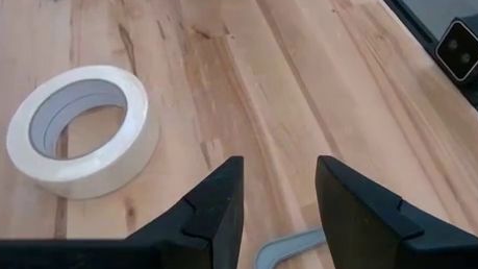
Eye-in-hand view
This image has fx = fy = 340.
Does the left side of the frame lie nearer to the white tape roll than the right side does?
yes
After mirroring the image left-to-right, on which side of the gripper, left or right, would the white tape roll sit?
right
